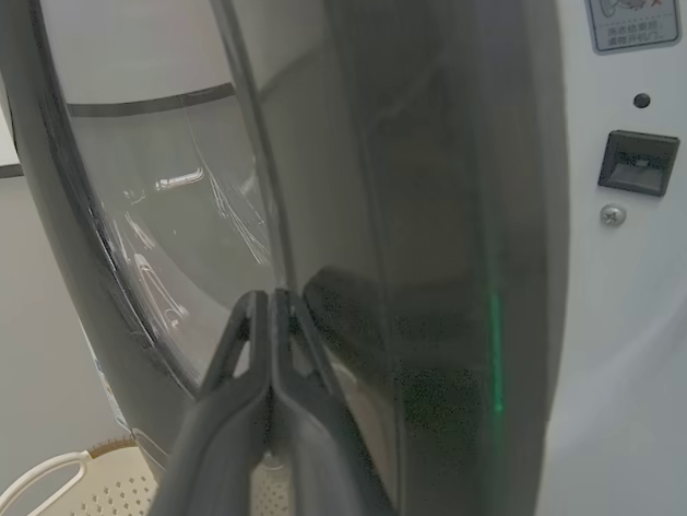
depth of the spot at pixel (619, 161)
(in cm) 19.9 cm
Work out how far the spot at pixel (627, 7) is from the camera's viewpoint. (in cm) 17.5 cm
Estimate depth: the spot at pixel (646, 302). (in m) 0.215 m
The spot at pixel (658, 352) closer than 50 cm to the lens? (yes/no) Yes
